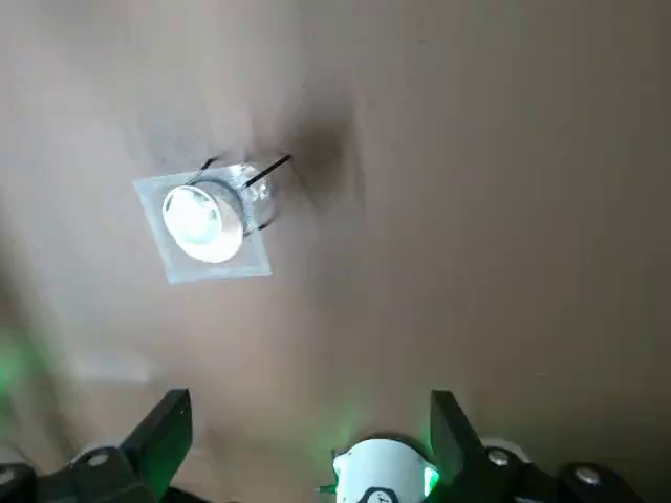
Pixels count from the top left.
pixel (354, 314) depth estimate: 24.2 in.
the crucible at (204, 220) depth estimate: 17.3 in.
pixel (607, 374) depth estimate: 23.0 in.
